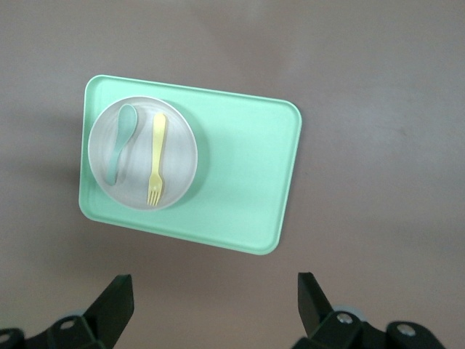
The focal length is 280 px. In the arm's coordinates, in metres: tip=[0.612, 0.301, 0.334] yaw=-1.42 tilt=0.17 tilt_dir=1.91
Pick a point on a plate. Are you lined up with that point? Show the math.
Plate: at (178, 163)
Where the gripper would land: (258, 182)
Offset right in the image: about -0.140 m
Offset up in the image: about 0.031 m
Image right, in the arm's axes = (cos(yaw), sin(yaw)) = (cos(-1.42), sin(-1.42)) = (0.150, -0.989)
Image up, in the arm's axes = (-sin(yaw), cos(yaw)) = (0.989, 0.150)
Move = offset right * image right + offset up * image up = -0.140 * (0.150, -0.989) + 0.031 * (0.989, 0.150) = (0.010, 0.143) m
New position = tip + move = (0.612, 0.301) + (0.010, 0.143) = (0.622, 0.444) m
Length of the move = sqrt(0.010^2 + 0.143^2) = 0.143 m
Lined up (within 0.02 m)? 0.143 >= 0.02, so no
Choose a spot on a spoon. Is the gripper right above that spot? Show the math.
Spoon: at (126, 114)
Where the gripper would land: (258, 182)
Offset right in the image: about -0.224 m
Offset up in the image: about 0.118 m
Image right, in the arm's axes = (cos(yaw), sin(yaw)) = (cos(-1.42), sin(-1.42)) = (0.150, -0.989)
Image up, in the arm's axes = (-sin(yaw), cos(yaw)) = (0.989, 0.150)
Move = offset right * image right + offset up * image up = -0.224 * (0.150, -0.989) + 0.118 * (0.989, 0.150) = (0.083, 0.239) m
New position = tip + move = (0.612, 0.301) + (0.083, 0.239) = (0.695, 0.540) m
Length of the move = sqrt(0.083^2 + 0.239^2) = 0.253 m
Lined up (within 0.02 m)? 0.253 >= 0.02, so no
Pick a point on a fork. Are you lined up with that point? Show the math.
Fork: at (155, 182)
Where the gripper would land: (258, 182)
Offset right in the image: about -0.181 m
Offset up in the image: about 0.000 m
Image right, in the arm's axes = (cos(yaw), sin(yaw)) = (cos(-1.42), sin(-1.42)) = (0.150, -0.989)
Image up, in the arm's axes = (-sin(yaw), cos(yaw)) = (0.989, 0.150)
Move = offset right * image right + offset up * image up = -0.181 * (0.150, -0.989) + 0.000 * (0.989, 0.150) = (-0.027, 0.179) m
New position = tip + move = (0.612, 0.301) + (-0.027, 0.179) = (0.585, 0.480) m
Length of the move = sqrt((-0.027)^2 + 0.179^2) = 0.181 m
Lined up (within 0.02 m)? 0.181 >= 0.02, so no
